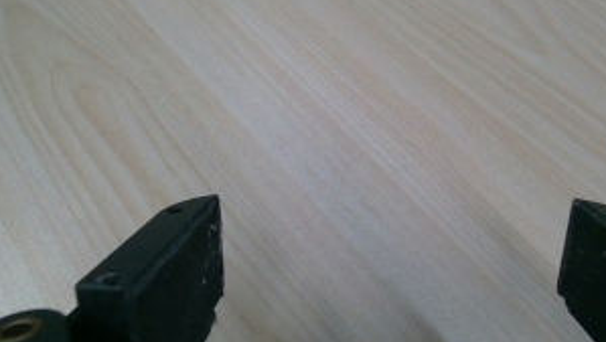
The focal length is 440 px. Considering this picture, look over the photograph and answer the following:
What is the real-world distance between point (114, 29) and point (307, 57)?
0.07 meters

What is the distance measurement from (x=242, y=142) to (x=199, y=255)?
73mm

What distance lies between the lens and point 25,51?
0.17m

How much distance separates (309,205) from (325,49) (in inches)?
2.71

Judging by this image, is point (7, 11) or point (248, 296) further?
point (7, 11)

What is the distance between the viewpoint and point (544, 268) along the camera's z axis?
13.4 centimetres

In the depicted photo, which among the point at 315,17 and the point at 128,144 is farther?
the point at 315,17

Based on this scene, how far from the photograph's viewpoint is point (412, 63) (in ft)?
0.57

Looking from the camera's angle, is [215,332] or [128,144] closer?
[215,332]

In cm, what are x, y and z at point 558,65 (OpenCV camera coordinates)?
(10.9, -4.5, 17.9)

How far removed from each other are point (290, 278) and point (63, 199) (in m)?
0.07

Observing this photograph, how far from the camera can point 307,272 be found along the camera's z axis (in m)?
0.13

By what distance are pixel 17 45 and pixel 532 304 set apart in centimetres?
19.7

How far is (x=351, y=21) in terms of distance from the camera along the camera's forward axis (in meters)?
0.18

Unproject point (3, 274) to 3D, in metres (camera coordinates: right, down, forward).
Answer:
(-0.082, 0.029, 0.128)

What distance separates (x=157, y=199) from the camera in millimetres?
142

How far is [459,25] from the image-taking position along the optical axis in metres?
0.19

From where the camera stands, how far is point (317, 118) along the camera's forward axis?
0.16 m

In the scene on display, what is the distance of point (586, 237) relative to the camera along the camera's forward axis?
0.08 meters

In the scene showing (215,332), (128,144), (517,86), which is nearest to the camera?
(215,332)

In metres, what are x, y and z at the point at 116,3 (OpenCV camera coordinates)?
(-0.073, -0.066, 0.183)

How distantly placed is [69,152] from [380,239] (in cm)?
10.3

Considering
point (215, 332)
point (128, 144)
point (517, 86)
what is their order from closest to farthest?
point (215, 332) → point (128, 144) → point (517, 86)
